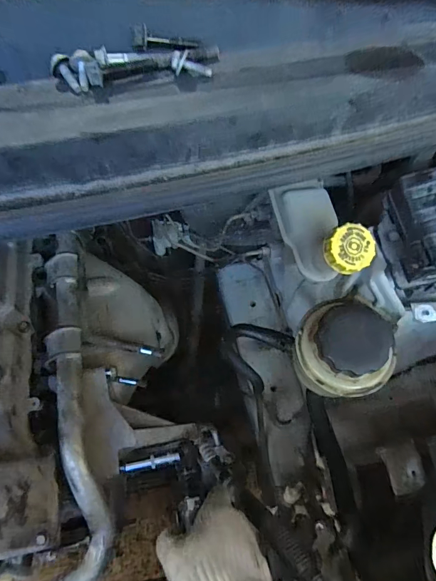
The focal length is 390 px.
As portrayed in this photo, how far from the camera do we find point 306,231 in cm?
41.6

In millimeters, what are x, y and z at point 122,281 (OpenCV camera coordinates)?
(-150, -14, 613)

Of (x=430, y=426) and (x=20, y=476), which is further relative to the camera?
(x=430, y=426)

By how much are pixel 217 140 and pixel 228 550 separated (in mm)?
355

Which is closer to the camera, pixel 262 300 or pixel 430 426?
pixel 430 426

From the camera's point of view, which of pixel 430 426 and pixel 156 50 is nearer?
pixel 156 50

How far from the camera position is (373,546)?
1.796 ft

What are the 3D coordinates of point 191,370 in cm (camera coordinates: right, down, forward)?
(-5.3, 16.1, 78.3)

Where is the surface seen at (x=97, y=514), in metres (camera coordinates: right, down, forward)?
(-0.129, 0.240, 0.418)

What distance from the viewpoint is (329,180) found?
0.49 m

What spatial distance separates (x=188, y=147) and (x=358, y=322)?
0.765 feet

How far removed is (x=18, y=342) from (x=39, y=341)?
0.04 m

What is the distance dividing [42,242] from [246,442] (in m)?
0.54

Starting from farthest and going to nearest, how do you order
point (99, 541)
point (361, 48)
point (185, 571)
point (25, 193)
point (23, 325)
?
point (23, 325), point (99, 541), point (185, 571), point (361, 48), point (25, 193)

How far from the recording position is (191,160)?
267 millimetres

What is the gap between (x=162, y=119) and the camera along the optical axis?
9.42 inches

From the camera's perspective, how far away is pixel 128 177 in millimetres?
262

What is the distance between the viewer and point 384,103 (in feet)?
0.92

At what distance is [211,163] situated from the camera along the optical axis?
0.888ft

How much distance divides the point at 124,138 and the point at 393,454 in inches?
18.85

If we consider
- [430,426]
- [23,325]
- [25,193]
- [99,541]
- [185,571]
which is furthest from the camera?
[430,426]

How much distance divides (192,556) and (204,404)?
0.43 meters

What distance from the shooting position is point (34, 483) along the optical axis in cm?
38.4
